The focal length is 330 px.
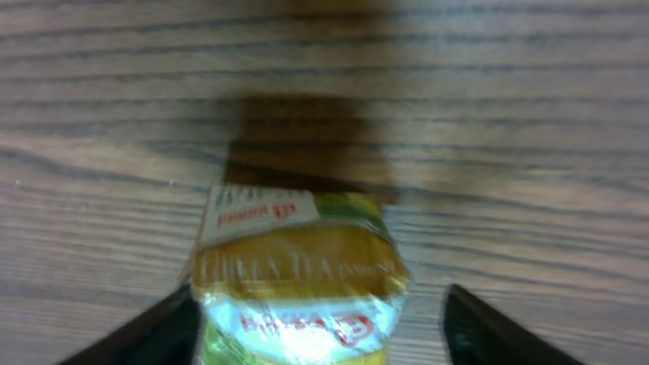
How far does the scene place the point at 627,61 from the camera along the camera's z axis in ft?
0.284

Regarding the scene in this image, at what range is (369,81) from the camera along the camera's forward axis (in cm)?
9.3

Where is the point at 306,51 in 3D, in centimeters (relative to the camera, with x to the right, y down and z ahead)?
(-0.4, -3.6, 9.0)

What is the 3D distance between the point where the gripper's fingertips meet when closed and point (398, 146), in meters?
0.052

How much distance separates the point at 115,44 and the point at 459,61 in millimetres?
97

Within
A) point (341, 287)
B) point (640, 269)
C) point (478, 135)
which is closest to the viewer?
point (341, 287)

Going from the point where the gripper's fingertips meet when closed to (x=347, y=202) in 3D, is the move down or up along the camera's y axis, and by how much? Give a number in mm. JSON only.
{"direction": "up", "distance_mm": 28}

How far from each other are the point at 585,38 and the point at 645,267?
0.297 feet

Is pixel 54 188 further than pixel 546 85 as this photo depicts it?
Yes

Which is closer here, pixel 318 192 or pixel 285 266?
pixel 285 266

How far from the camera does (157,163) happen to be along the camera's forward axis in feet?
0.362

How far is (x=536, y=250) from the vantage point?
118 millimetres

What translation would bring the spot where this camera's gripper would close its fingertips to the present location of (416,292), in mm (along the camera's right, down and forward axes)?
(38, 10, 37)

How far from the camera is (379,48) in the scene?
0.089 metres

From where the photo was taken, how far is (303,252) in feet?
0.264

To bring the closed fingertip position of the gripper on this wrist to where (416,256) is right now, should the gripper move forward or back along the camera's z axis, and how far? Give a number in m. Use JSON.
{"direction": "forward", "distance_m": 0.028}

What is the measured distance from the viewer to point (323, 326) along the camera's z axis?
7.6cm

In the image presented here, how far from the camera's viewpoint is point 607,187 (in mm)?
104

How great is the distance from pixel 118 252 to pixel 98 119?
0.186 feet

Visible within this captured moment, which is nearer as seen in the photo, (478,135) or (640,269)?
(478,135)

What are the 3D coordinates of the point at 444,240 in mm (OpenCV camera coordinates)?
(44, 22, 118)

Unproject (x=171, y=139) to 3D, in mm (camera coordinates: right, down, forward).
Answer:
(-48, -13, 106)

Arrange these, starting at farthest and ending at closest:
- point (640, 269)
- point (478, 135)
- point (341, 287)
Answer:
point (640, 269) → point (478, 135) → point (341, 287)

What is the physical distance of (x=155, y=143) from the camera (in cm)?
10.7

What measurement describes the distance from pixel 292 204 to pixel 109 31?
2.78 inches

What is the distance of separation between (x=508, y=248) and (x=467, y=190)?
31 mm

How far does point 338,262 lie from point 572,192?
8.3 centimetres
